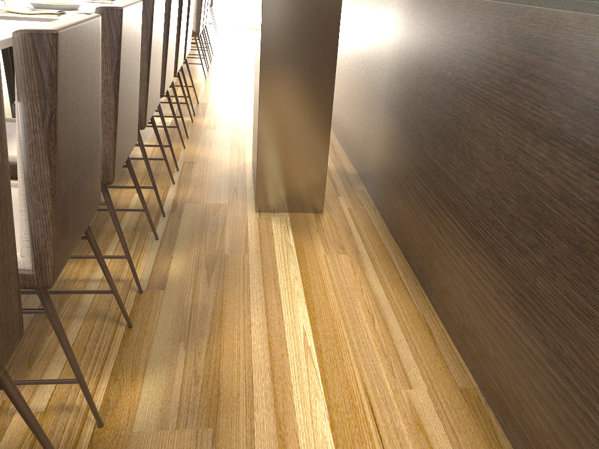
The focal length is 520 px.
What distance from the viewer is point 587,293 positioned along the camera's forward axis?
1013 millimetres

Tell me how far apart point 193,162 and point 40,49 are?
2039 millimetres

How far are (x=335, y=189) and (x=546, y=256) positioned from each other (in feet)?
5.31

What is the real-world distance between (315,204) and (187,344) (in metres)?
1.04

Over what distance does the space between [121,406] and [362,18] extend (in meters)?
2.33

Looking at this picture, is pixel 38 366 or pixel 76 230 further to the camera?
pixel 38 366

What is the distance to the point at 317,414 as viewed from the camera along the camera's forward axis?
4.42ft

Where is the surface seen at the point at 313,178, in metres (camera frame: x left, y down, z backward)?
(-0.07, -0.21, -2.35)

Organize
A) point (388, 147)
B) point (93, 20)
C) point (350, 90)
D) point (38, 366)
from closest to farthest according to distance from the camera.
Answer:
point (93, 20) < point (38, 366) < point (388, 147) < point (350, 90)

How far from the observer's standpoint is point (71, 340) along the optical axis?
5.04 feet

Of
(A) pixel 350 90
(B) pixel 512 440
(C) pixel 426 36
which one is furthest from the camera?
(A) pixel 350 90

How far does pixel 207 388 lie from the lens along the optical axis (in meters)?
1.40

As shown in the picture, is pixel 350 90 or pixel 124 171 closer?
pixel 124 171

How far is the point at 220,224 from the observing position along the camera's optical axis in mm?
2265

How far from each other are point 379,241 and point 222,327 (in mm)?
857

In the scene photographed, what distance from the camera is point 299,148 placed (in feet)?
7.47

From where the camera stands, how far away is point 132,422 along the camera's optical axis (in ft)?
4.23

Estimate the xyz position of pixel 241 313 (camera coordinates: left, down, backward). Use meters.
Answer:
(0.19, 0.29, -1.70)

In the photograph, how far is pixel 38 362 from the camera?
1448 mm

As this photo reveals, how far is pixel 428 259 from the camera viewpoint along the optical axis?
184cm

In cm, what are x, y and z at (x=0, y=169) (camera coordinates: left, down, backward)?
(42, -8, -74)

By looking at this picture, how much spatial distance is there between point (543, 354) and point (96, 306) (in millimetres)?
1300

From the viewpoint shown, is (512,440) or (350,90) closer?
(512,440)
